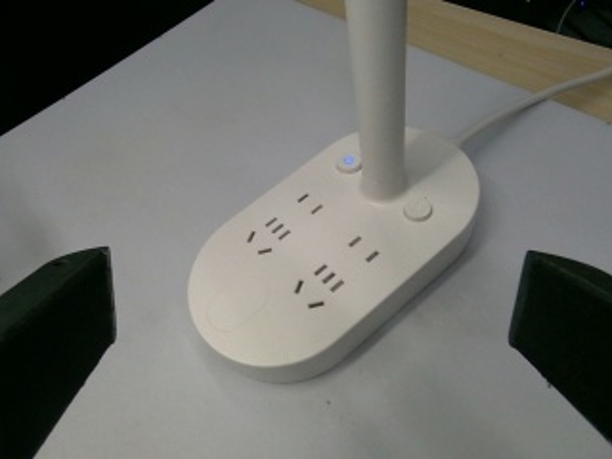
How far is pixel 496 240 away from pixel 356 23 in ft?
0.49

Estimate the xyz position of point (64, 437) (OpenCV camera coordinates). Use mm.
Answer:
(-135, 116, 220)

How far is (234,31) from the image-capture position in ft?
1.39

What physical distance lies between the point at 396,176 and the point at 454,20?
25.4 cm

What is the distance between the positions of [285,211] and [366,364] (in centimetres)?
9.4

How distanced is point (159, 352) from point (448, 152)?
0.673ft

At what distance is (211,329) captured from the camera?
0.21 m

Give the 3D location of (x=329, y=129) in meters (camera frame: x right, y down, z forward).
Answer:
(0.017, -0.076, 0.317)

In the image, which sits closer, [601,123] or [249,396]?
[249,396]

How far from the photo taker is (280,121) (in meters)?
0.33

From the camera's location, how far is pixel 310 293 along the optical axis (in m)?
0.21

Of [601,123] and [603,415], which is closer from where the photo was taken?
[603,415]

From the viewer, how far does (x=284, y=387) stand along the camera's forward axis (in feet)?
0.71

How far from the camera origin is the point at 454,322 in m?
0.22

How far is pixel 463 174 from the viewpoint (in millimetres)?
235

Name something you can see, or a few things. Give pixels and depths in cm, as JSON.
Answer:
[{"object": "small blue light", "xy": [349, 163], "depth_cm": 25.3}]

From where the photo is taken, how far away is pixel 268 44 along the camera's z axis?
0.40 meters

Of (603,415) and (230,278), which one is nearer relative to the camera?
(603,415)
